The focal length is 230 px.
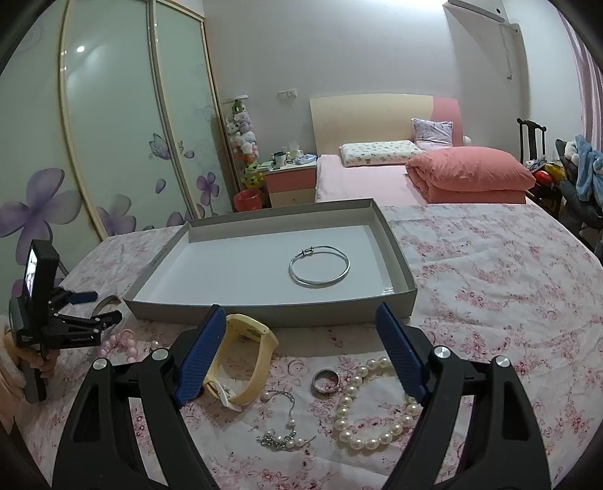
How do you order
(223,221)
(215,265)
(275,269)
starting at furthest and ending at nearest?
(223,221) → (215,265) → (275,269)

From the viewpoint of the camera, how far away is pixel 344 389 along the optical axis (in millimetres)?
149

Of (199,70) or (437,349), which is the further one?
(199,70)

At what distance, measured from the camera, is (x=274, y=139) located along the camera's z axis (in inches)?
81.33

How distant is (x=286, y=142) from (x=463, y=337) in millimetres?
2211

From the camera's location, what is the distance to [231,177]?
222.9 cm

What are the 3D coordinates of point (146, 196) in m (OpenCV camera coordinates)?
(-0.908, -0.286, 1.129)

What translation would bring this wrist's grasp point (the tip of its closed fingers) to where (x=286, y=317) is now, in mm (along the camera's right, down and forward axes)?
(-14, 28, 69)

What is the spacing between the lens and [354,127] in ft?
6.107

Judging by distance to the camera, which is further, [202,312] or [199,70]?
[199,70]

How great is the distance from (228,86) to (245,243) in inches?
86.41

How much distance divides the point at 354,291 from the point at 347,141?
2004 millimetres

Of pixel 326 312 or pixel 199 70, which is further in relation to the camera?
pixel 199 70

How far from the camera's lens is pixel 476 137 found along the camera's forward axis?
1728 mm

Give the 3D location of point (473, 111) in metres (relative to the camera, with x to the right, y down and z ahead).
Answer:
(1.773, -1.371, 1.591)

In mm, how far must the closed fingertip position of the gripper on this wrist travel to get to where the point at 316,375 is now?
72

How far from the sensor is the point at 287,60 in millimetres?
1637

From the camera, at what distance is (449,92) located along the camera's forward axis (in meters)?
1.558

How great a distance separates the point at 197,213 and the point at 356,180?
1.154m

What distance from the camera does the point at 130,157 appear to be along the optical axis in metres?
0.974

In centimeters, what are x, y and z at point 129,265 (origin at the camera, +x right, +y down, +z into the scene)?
(-33.4, 4.1, 36.1)

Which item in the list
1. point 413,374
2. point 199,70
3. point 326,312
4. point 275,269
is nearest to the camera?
point 413,374

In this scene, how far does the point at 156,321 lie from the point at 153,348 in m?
0.041

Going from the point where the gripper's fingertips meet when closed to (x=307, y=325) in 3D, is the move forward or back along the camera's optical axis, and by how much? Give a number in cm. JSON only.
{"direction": "forward", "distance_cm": 7.4}

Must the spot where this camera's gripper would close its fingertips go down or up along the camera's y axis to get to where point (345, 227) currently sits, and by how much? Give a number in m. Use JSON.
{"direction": "up", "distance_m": 0.062}

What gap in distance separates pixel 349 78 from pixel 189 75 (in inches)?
55.11
